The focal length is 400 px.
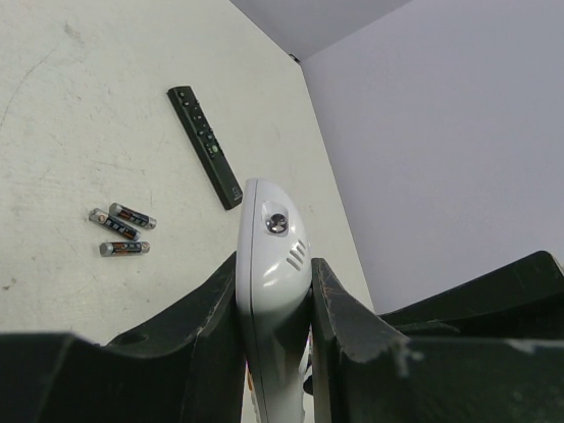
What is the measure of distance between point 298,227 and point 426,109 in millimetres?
821

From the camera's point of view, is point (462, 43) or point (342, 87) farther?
point (342, 87)

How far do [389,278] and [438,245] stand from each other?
12.4 centimetres

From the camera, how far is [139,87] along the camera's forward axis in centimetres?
41.4

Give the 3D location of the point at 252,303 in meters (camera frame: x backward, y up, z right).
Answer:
(-0.101, -0.023, -0.007)

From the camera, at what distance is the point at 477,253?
30.23 inches

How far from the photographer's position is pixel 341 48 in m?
0.952

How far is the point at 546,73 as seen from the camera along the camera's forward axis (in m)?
0.739

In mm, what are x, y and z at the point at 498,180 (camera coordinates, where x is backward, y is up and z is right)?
(-762, 60, 420)

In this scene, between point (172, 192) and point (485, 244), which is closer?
point (172, 192)

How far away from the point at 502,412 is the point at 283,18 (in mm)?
916

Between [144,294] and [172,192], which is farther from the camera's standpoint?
[172,192]

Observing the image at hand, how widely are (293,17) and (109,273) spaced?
28.44 inches

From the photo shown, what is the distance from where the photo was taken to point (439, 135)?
0.824 metres

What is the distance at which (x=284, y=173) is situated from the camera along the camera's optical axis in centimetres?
65.6

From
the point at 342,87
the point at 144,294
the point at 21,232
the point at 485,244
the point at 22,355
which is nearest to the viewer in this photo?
the point at 22,355

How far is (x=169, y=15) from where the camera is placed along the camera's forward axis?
0.513 meters

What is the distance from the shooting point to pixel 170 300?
1.163ft

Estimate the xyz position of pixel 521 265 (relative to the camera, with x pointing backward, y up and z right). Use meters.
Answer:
(-0.183, -0.025, 0.113)

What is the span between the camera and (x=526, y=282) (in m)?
0.178

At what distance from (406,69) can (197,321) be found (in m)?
0.902

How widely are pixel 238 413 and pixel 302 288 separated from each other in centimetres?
4.3

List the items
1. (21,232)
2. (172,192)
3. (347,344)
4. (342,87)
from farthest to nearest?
1. (342,87)
2. (172,192)
3. (21,232)
4. (347,344)
